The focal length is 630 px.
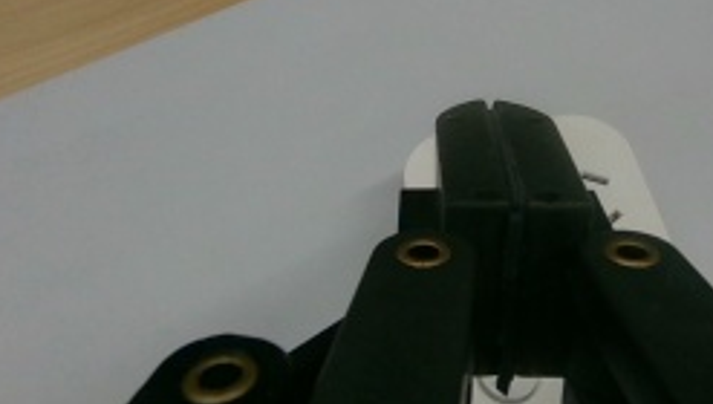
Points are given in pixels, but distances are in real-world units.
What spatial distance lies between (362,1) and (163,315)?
152 mm

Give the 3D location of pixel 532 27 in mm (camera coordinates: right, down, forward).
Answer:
(73, -72, 250)

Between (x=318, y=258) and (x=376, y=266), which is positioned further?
(x=318, y=258)

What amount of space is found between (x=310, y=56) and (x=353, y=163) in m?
0.06

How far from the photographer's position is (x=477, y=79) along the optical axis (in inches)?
9.38

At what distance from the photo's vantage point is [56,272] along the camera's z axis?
213 millimetres

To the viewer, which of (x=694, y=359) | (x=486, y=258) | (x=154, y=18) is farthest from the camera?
(x=154, y=18)

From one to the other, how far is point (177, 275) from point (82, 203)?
0.156ft

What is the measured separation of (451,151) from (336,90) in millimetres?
153

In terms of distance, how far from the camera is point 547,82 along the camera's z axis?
0.765 feet

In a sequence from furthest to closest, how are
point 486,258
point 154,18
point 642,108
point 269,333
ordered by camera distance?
1. point 154,18
2. point 642,108
3. point 269,333
4. point 486,258

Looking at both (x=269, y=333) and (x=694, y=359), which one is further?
(x=269, y=333)

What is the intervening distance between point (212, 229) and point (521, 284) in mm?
148

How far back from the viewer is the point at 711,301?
0.06 m

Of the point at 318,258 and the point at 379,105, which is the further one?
the point at 379,105

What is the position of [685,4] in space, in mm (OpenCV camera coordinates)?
(140, -85, 248)

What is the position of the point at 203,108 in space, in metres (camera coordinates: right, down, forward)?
(-0.056, -0.035, 0.245)

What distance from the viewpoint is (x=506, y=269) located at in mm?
83

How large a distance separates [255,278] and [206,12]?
145 millimetres

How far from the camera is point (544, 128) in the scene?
0.324 ft

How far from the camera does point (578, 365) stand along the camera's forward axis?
7.8cm

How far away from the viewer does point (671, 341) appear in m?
0.06

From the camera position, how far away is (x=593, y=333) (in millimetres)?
72
